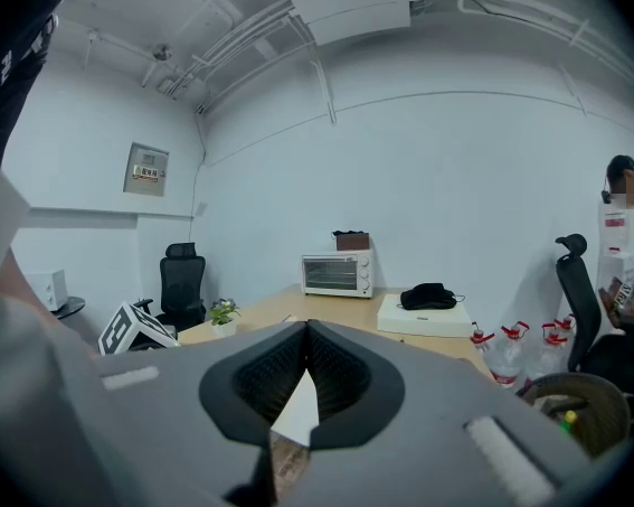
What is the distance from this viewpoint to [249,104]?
1.411 metres

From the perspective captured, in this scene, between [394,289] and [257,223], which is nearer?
[394,289]

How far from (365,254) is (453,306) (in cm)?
46.8

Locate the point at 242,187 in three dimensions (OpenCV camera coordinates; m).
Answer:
(-0.738, -0.646, 1.503)

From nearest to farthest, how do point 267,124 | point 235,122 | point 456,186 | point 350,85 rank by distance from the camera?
point 456,186, point 350,85, point 267,124, point 235,122

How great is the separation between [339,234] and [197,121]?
7.881ft

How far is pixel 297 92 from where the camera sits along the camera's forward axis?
1.189 meters

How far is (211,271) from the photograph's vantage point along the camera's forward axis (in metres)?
1.778

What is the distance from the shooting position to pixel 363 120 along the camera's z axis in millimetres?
1016

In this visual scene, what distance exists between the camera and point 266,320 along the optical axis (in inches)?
27.55

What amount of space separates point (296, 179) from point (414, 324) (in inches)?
47.94

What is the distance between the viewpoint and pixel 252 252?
1.497 metres

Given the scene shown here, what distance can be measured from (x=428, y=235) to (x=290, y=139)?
130.8 centimetres

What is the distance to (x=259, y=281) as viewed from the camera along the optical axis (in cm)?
148.6

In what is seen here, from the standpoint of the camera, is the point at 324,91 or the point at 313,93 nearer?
the point at 324,91

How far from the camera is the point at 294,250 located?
1320 mm

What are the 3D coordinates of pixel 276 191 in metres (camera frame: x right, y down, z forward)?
(-0.339, -0.518, 1.346)

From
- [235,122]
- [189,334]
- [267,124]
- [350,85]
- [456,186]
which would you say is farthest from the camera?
[235,122]

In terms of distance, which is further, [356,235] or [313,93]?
[313,93]

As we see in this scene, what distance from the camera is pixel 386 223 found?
1.043 meters

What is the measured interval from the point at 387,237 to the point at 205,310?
5.545 feet

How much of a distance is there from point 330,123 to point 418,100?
699 mm

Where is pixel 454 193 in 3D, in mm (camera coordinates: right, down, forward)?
(861, -359, 855)
